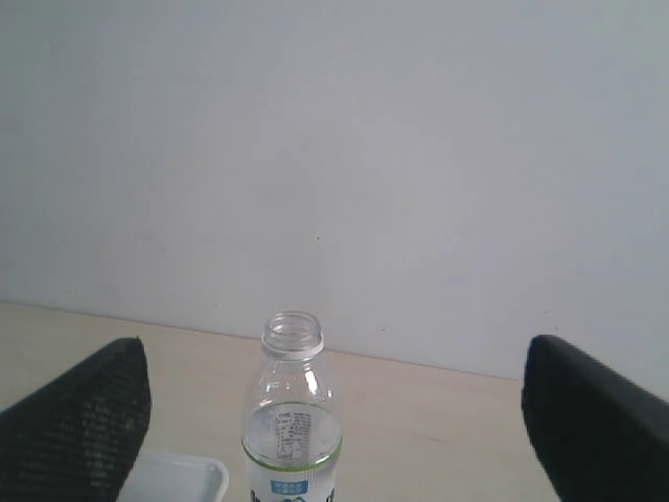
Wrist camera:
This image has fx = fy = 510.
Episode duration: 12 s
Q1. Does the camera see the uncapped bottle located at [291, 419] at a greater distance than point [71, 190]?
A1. No

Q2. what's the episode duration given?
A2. The episode duration is 12 s.

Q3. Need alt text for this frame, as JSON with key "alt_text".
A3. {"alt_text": "A clear bottle and part of a white tray on a light tabletop, between two dark gripper fingers, with a plain pale wall behind"}

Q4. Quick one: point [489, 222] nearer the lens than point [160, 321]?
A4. Yes

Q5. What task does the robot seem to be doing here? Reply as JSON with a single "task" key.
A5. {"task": "approaching a clear plastic bottle with the gripper open, probably to grasp it"}

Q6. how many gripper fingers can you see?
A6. Two gripper fingers are visible, one on each side.

